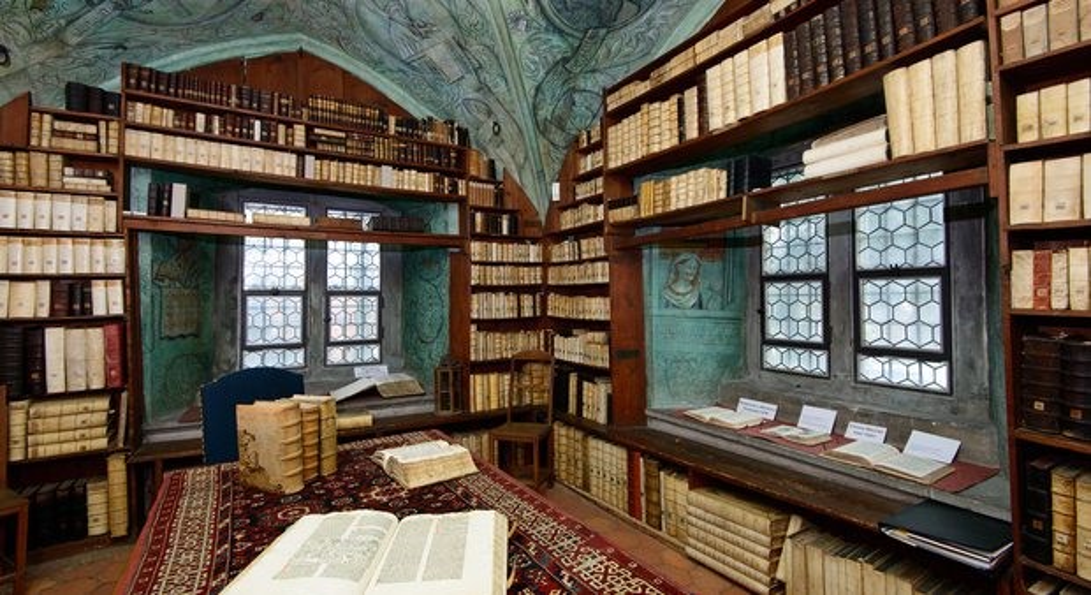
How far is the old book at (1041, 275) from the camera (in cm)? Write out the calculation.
Edge pixels: (1042, 248), (1042, 310)
Real size ≈ 23.2 cm
Size in the image = 310 − 248 = 62 px
Focal length ≈ 500 px
Distance = focal length × real size / size in the image = 500 × 23.2 / 62 = 187.1 cm
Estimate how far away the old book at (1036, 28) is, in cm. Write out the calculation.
Edge pixels: (1033, 6), (1036, 55)
Real size ≈ 18.0 cm
Size in the image = √((1036 − 1033)² + (55 − 6)²) = 49 px
Distance = focal length × real size / size in the image = 500 × 18.0 / 49 = 183.7 cm
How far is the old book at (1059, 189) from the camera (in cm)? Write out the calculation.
Edge pixels: (1062, 157), (1062, 221)
Real size ≈ 22.9 cm
Size in the image = 221 − 157 = 64 px
Distance = focal length × real size / size in the image = 500 × 22.9 / 64 = 178.9 cm
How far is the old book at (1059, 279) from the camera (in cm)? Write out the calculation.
Edge pixels: (1059, 249), (1059, 310)
Real size ≈ 22.3 cm
Size in the image = 310 − 249 = 61 px
Distance = focal length × real size / size in the image = 500 × 22.3 / 61 = 182.8 cm
